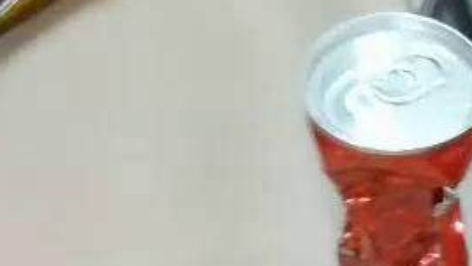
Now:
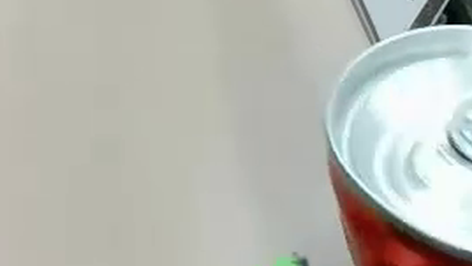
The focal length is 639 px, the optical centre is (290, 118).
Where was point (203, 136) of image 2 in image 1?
[279, 67]
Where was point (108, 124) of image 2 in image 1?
[214, 57]
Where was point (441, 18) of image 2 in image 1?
out of view
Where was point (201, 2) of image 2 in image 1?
out of view
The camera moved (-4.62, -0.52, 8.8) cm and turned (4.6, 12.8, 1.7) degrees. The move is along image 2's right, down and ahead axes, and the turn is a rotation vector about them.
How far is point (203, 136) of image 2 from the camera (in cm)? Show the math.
In image 1: (279, 67)
Lens distortion: small
With the camera's turn undone = (279, 67) rotated by (-4.6, -12.8, -1.7) degrees = (133, 120)
Shift in x = 133 - 203 = -70 px
Pixels from centre = 133 - 290 = -157 px
Depth = (focal length * move right - pixels from centre * move ahead) / shift = (639 * (-4.62) - (-157) * 8.8) / (-70) = (-2952.18 - (-1381.6)) / (-70) = -1570.58 / (-70) = 22.4 cm
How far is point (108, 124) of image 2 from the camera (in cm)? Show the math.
In image 1: (214, 57)
Lens distortion: too large to triangulate
Depth by eye ~ 22.7 cm
